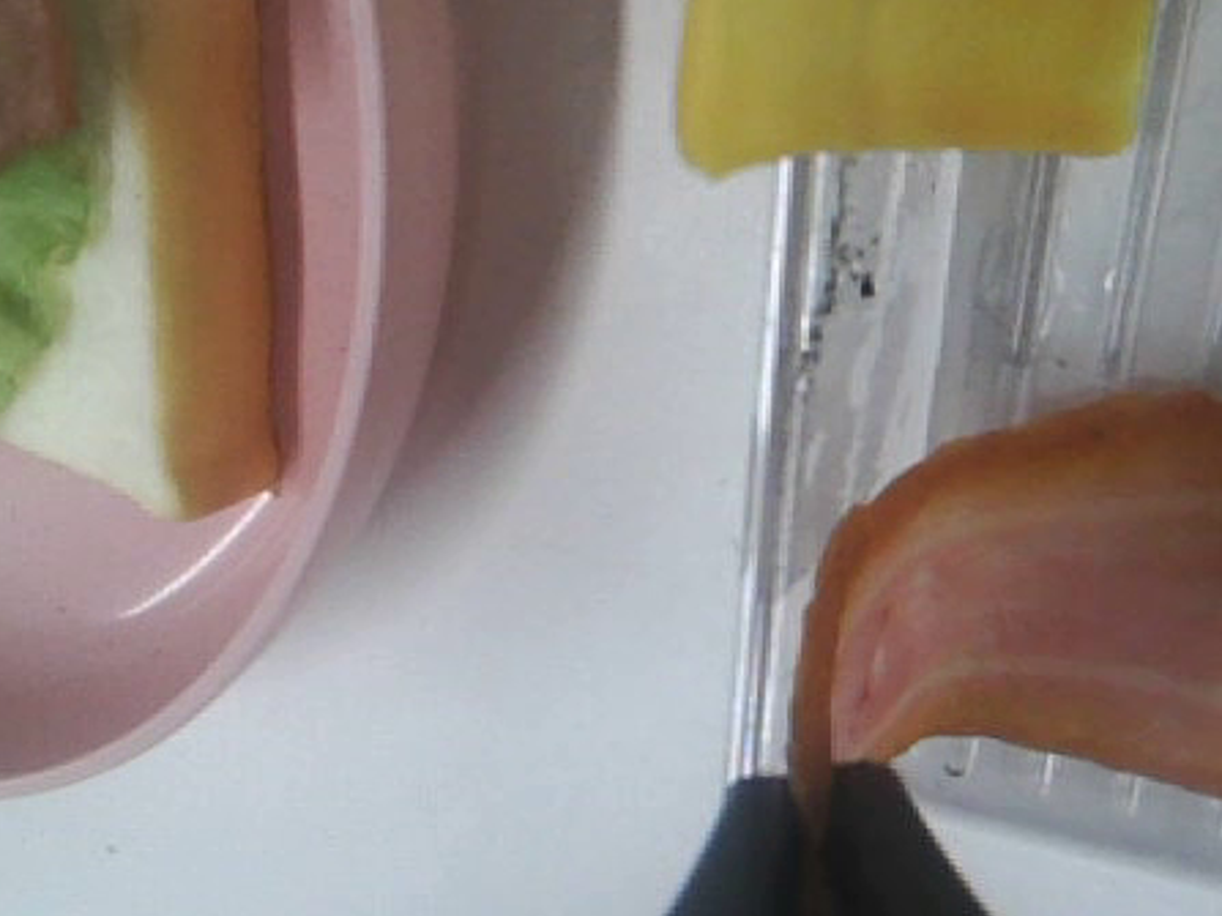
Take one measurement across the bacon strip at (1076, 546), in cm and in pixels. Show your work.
Physical size ≈ 4.1 cm
Edges: (1072, 412), (1083, 756)
Apparent size = √((1083 − 1072)² + (756 − 412)²) = 344 px
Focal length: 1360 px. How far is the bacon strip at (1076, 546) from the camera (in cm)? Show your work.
Distance from the camera = focal length × physical size ÷ apparent size = 1360 × 4.1 ÷ 344 = 16.2 cm
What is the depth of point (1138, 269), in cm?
15.8
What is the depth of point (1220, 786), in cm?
16.3
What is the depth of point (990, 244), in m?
0.161
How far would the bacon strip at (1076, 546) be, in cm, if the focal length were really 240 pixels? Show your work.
Distance from the camera = focal length × physical size ÷ apparent size = 240 × 4.1 ÷ 344 = 2.9 cm
